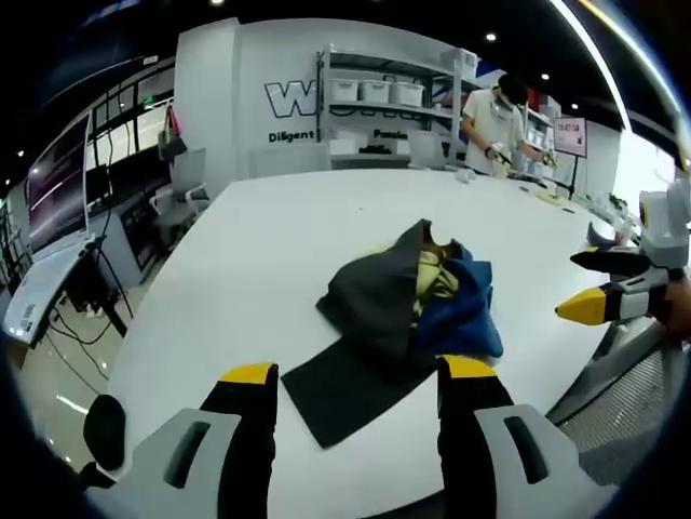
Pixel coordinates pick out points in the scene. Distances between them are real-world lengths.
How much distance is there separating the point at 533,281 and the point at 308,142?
268.0 centimetres

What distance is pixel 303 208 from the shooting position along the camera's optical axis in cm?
61.9

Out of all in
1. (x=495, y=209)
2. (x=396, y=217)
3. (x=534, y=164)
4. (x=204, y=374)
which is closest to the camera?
(x=204, y=374)

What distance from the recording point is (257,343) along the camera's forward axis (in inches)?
9.47

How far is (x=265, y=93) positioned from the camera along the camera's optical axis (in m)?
1.973

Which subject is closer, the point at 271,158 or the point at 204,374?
the point at 204,374

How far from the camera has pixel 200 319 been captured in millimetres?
261

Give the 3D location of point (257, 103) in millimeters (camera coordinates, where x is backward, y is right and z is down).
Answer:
(-2003, -1057, -1769)

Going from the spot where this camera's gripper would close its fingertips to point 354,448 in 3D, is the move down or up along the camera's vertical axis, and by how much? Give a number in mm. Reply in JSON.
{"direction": "down", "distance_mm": 109}

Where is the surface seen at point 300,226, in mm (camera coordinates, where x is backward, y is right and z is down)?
(-512, -114, -75)

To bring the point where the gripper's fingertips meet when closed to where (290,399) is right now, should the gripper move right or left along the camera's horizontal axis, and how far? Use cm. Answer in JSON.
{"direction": "left", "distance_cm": 5.4}

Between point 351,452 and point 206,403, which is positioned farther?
point 351,452

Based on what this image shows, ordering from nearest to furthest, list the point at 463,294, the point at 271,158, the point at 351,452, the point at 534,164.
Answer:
the point at 351,452 < the point at 463,294 < the point at 271,158 < the point at 534,164

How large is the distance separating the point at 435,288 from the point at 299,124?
267.6cm

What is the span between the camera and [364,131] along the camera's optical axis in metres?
2.553

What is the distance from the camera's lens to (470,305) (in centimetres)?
23.1

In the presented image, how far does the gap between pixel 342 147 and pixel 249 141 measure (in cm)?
111.7

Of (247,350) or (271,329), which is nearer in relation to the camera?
(247,350)

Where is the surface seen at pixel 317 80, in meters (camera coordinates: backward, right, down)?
(-2.057, -0.381, -2.082)

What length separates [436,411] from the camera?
0.171 meters

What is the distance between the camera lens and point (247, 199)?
2.333 ft

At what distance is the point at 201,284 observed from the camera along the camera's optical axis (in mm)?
325

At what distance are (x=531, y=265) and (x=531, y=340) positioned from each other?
0.768ft

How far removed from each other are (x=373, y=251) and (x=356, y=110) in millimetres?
2682

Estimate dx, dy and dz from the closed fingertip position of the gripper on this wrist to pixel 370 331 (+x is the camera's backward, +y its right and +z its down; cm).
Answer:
(-10.6, 2.4, 2.4)

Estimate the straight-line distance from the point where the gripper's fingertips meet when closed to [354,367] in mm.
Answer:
112

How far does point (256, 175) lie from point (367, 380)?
114.7cm
